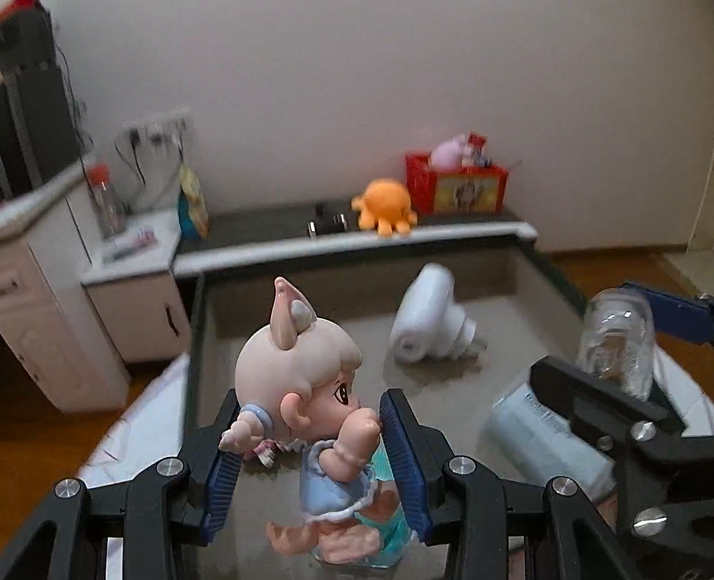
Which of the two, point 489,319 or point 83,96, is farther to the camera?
point 83,96

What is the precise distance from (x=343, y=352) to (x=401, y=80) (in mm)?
1244

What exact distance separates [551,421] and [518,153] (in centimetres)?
146.4

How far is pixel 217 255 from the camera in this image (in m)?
0.963

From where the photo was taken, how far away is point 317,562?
139 millimetres

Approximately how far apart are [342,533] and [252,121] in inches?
47.12

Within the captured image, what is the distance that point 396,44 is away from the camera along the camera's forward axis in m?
1.003

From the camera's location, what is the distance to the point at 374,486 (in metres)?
0.089

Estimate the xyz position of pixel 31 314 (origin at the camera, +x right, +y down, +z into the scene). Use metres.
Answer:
(-0.865, 0.057, 0.664)

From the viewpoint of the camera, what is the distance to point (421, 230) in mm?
1088

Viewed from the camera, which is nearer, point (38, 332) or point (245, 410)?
point (245, 410)

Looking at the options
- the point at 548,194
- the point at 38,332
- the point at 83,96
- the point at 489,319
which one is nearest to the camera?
the point at 489,319

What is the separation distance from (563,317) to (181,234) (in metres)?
1.066

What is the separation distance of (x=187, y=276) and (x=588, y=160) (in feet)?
5.998

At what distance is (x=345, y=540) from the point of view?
0.079 metres

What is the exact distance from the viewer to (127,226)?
1036mm

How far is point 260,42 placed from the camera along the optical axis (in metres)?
0.901

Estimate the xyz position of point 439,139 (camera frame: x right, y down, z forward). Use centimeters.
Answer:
(32.2, -56.2, 124.2)

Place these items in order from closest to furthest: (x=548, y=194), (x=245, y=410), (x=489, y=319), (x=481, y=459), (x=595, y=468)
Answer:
(x=245, y=410), (x=595, y=468), (x=481, y=459), (x=489, y=319), (x=548, y=194)

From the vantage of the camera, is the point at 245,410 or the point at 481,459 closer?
the point at 245,410

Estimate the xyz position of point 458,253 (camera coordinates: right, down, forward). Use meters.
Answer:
(0.089, -0.032, 0.304)

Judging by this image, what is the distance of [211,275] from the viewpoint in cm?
25.2

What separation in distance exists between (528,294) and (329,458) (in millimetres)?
274
